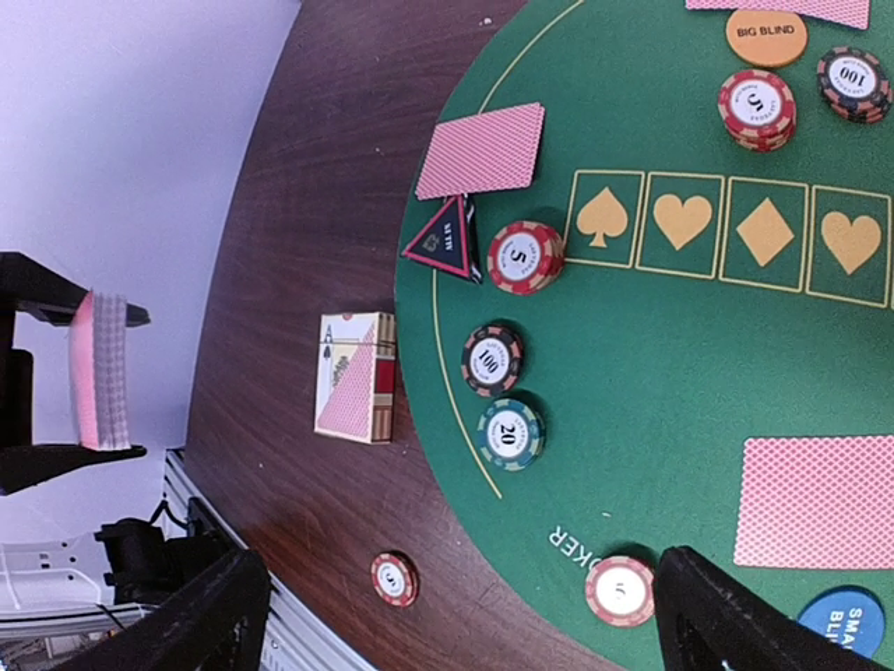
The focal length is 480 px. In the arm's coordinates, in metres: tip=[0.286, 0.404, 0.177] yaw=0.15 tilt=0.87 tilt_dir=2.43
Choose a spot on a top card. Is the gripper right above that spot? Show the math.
Top card: at (482, 153)
Spot straight below the gripper: (655, 487)
Error right in the picture ≈ -0.088 m
Error up in the picture ≈ 0.210 m
Picture right, in the arm's axes = (cos(yaw), sin(yaw)) = (cos(0.15), sin(0.15)) = (0.989, 0.149)
Picture up, in the arm's axes = (-sin(yaw), cos(yaw)) = (-0.149, 0.989)
Move = error right × picture right + error up × picture up = -0.088 × (0.989, 0.149) + 0.210 × (-0.149, 0.989) = (-0.118, 0.195) m
Target = tip + move = (0.286, 0.404) + (-0.118, 0.195) = (0.168, 0.599) m
Distance to move = √((-0.118)² + 0.195²) = 0.228 m
Lined up (within 0.02 m)? 0.228 ≥ 0.02, so no
